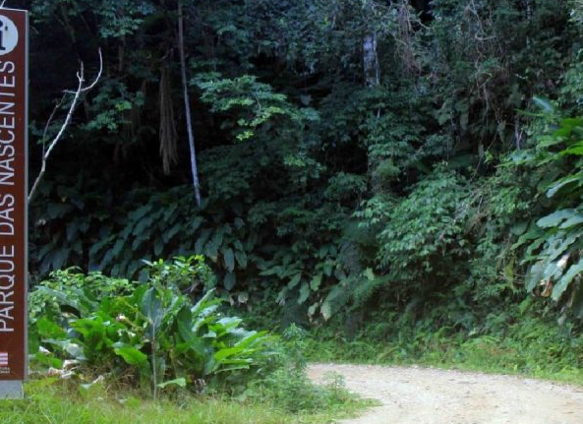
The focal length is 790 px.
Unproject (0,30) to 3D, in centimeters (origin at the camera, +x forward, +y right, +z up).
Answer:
(612, -225, 140)

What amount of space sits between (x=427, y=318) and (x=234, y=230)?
484cm

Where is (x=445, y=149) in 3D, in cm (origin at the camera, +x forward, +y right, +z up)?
(1486, 292, 119)

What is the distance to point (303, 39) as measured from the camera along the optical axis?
1531 cm

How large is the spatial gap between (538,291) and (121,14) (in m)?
8.88

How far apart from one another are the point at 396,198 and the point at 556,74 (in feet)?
11.8

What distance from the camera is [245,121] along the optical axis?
14379mm

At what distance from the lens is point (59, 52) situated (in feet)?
54.8

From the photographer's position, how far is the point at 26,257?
6070mm

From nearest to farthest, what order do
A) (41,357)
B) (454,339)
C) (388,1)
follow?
(41,357), (454,339), (388,1)

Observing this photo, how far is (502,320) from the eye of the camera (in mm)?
12565

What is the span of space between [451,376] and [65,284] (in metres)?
5.27

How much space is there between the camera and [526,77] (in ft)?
46.2

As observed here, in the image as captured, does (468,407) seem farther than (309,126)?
No

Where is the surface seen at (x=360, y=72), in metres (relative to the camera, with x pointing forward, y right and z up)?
(16.05, 1.41, 2.85)

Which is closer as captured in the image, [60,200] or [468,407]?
[468,407]

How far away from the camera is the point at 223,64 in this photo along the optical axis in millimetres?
15676

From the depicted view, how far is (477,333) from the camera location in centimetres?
1287

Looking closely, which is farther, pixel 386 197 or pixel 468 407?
pixel 386 197

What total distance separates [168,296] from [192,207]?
30.2 feet

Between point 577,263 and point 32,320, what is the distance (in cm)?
703

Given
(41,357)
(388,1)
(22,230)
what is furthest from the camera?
(388,1)

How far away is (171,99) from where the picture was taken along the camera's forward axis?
54.9 ft
